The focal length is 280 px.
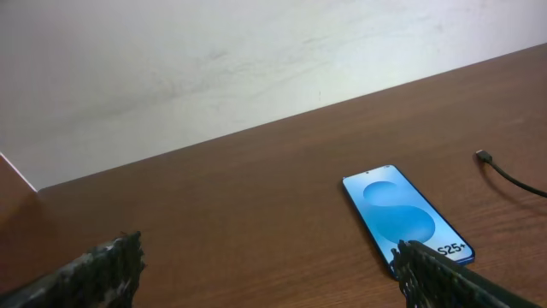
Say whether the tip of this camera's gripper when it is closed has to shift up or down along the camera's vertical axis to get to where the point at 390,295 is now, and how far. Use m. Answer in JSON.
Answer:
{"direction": "down", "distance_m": 0.086}

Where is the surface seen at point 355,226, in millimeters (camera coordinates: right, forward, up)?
(91, 308, -80)

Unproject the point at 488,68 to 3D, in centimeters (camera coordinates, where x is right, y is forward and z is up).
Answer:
(43.6, 55.9, 17.4)

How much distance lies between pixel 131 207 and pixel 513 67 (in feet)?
2.493

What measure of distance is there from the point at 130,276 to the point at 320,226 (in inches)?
10.13

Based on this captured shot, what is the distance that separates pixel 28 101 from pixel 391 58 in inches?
29.71

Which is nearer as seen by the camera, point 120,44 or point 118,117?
point 120,44

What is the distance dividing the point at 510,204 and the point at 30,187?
89.3cm

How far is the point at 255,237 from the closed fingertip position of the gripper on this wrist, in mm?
249

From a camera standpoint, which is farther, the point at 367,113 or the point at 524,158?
the point at 367,113

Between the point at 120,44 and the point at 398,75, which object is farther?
the point at 398,75

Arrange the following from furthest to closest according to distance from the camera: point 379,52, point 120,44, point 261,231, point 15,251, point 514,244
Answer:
point 379,52 → point 120,44 → point 15,251 → point 261,231 → point 514,244

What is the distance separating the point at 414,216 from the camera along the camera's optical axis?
0.948ft

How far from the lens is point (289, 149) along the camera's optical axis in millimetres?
494

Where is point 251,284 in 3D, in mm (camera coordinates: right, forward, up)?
(-23, 280, -131)

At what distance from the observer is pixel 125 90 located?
567mm

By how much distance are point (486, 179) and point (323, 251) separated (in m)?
0.207

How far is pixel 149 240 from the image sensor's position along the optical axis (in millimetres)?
381

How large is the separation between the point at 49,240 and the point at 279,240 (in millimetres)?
397

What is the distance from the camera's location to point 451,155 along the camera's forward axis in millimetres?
366

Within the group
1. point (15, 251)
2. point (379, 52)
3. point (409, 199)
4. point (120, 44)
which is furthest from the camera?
point (379, 52)

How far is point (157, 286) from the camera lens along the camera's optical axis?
31.0 centimetres

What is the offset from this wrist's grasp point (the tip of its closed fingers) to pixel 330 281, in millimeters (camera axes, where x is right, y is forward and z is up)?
(54, 165, -85)

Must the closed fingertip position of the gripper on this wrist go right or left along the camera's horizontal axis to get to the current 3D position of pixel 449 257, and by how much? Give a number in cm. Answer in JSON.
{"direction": "right", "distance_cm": 15.6}

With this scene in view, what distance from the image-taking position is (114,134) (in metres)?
0.610

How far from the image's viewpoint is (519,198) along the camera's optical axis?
281 millimetres

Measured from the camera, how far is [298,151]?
480 mm
